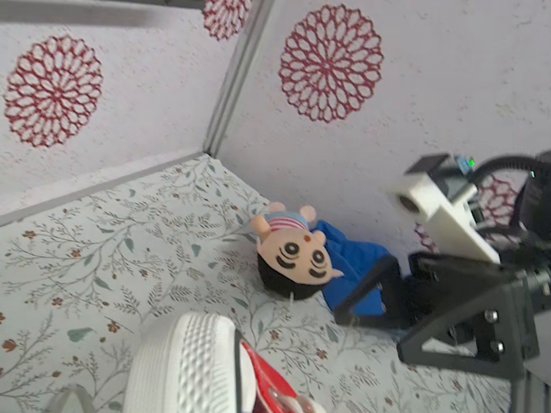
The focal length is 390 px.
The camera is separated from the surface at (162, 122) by 77 cm.
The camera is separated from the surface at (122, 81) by 63 cm.
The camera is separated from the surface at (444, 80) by 77 cm.
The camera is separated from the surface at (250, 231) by 77 cm.
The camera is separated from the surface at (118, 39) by 58 cm.
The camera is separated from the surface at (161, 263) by 60 cm.
